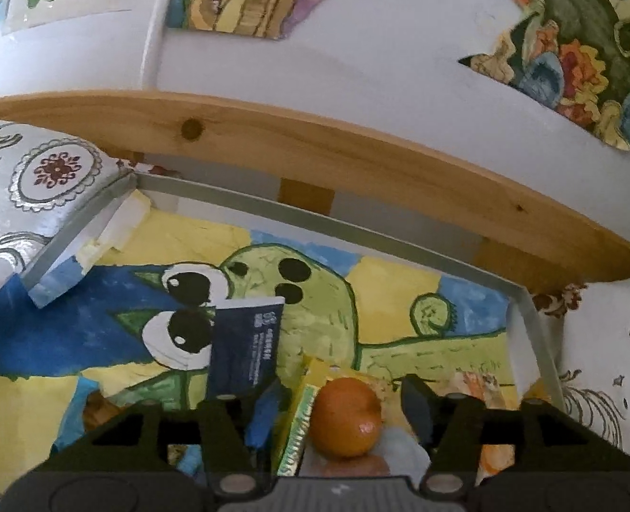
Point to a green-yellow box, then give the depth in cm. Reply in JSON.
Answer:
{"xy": [298, 422], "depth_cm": 15.9}

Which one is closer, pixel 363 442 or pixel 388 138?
pixel 363 442

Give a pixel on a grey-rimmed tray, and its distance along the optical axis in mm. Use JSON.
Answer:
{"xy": [386, 241], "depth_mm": 267}

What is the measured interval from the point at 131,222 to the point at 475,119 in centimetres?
32.2

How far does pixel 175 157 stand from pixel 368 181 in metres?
0.164

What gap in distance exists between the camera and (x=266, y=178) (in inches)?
11.14

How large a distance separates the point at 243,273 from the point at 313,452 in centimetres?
13.9

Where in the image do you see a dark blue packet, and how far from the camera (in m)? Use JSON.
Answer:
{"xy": [243, 346], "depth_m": 0.193}

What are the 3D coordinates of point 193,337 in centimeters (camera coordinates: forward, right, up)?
(20.1, -7.4, -4.8)

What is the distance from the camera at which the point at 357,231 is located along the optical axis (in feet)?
0.882

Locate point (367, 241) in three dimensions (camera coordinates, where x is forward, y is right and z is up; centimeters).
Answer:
(27.1, 4.1, 1.1)

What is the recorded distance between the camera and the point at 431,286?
10.46 inches

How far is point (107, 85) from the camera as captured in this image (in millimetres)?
312

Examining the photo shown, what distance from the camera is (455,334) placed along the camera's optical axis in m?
0.243

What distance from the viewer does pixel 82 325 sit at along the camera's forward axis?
0.185 metres

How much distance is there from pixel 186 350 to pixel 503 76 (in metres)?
0.356

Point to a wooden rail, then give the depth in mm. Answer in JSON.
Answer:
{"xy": [338, 156], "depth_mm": 270}

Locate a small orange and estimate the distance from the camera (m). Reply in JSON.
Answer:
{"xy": [345, 417], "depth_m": 0.139}

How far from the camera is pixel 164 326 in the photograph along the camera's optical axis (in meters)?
0.202

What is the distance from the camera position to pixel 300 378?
0.610ft

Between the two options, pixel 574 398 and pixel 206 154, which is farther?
pixel 206 154

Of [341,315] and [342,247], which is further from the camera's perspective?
[342,247]
